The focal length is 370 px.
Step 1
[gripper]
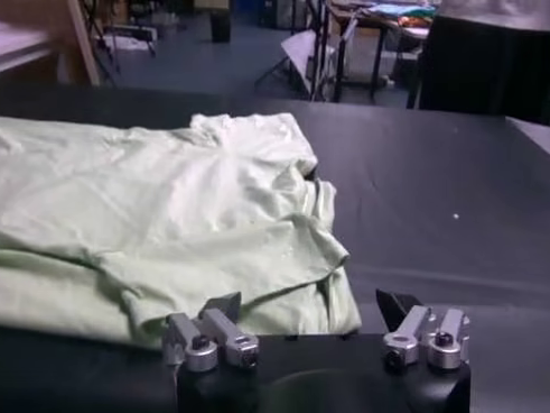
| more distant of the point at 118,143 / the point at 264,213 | the point at 118,143 |
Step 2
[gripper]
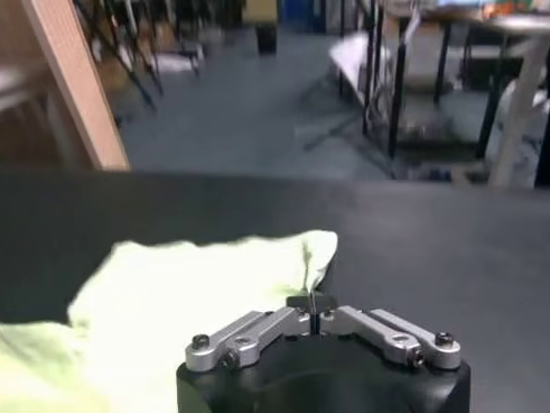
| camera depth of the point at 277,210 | 31.7 centimetres |
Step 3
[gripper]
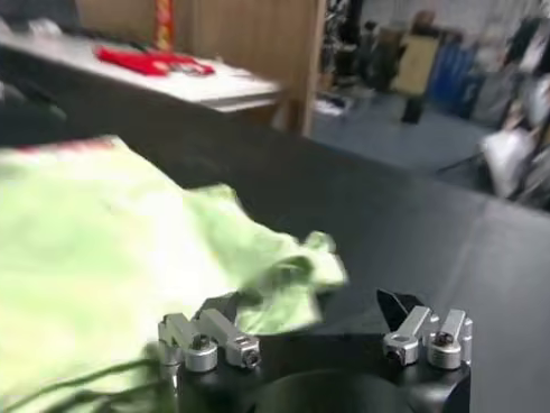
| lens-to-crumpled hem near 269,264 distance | 25.9 centimetres |
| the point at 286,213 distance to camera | 37.2 centimetres |
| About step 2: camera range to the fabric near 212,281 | 25.0 centimetres |
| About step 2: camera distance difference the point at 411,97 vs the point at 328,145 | 63.5 centimetres |
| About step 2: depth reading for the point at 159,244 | 29.2 centimetres |
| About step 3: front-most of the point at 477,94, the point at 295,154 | the point at 295,154 |
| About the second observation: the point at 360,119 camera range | 268.3 centimetres |
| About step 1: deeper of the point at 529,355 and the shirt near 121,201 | the shirt near 121,201 |
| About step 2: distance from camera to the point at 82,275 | 27.0 centimetres |
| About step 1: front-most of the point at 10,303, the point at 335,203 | the point at 10,303 |
